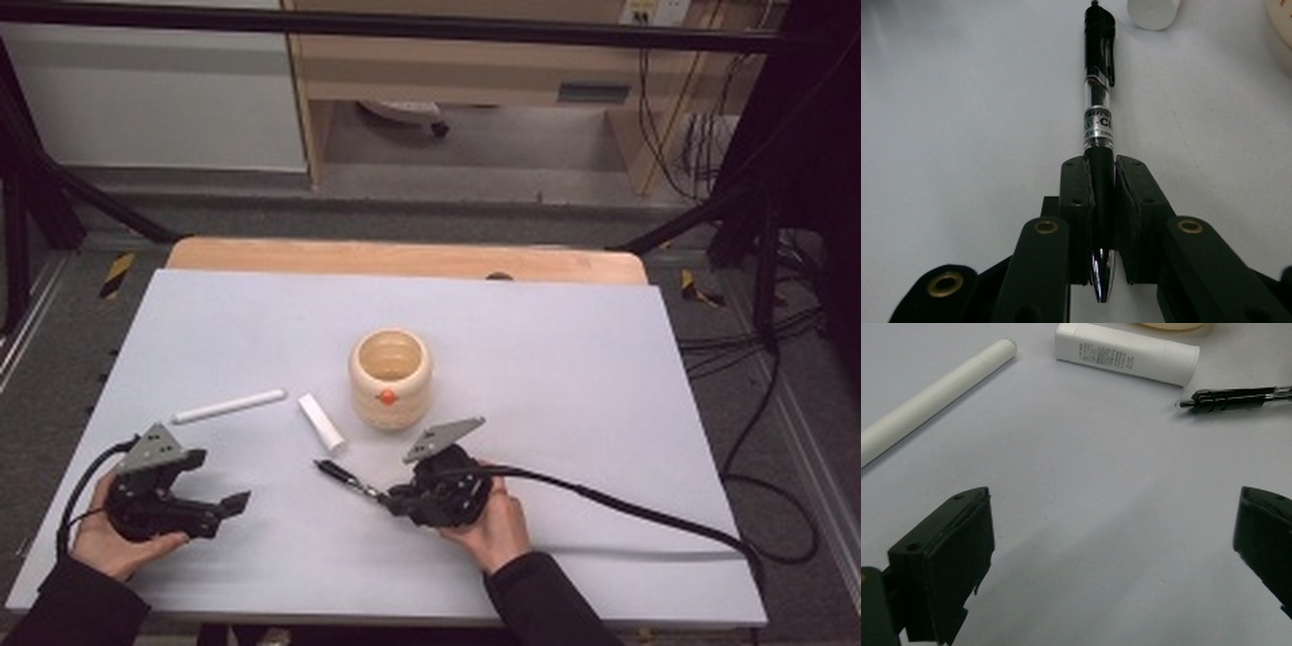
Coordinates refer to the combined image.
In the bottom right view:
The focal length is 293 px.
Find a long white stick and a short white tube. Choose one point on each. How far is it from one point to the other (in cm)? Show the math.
Long white stick: at (897, 424), depth ~ 14.4 cm
Short white tube: at (1126, 351), depth ~ 17.8 cm
Offset across the image ~ 12.9 cm
Depth offset = 17.8 - 14.4 = 3.4 cm
Distance = sqrt(offset across the image**2 + depth offset**2) = sqrt(12.9**2 + 3.4**2) = 13.3 cm
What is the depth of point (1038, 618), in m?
0.113
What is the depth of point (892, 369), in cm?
17.6
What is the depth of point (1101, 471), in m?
0.152
